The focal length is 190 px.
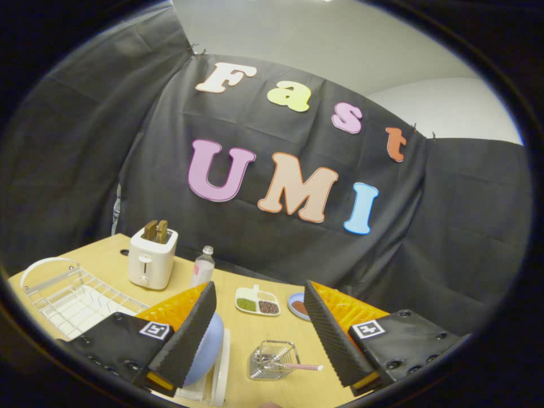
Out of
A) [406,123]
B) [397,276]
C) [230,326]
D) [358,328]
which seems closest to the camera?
[358,328]

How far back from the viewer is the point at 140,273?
1.282 feet

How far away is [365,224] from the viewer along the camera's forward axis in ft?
2.97

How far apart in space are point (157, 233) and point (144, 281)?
0.18 metres

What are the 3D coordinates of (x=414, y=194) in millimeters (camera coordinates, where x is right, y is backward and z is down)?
(922, -940, -82)

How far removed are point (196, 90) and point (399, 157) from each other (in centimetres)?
129.9

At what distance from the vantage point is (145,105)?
0.66 m

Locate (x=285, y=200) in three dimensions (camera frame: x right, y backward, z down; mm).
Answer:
(62, -864, -20)

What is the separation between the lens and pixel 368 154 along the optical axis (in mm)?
931

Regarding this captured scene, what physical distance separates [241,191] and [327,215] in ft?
1.44

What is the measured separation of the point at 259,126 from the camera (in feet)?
2.77

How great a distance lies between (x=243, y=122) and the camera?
83.5 cm

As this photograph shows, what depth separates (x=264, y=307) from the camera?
19.93 inches

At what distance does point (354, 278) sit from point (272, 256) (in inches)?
19.53

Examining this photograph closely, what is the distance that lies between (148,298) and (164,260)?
15.0cm

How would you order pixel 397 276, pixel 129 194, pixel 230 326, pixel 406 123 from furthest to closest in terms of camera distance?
pixel 406 123
pixel 397 276
pixel 129 194
pixel 230 326

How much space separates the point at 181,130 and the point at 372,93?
2.28m

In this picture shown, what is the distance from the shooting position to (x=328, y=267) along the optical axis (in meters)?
0.87

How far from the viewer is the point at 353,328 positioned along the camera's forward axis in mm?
62

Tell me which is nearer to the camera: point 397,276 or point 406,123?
point 397,276

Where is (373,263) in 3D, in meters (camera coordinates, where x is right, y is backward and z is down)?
(0.586, -0.903, 0.386)

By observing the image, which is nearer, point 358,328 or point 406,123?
point 358,328

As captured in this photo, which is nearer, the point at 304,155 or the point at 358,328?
the point at 358,328
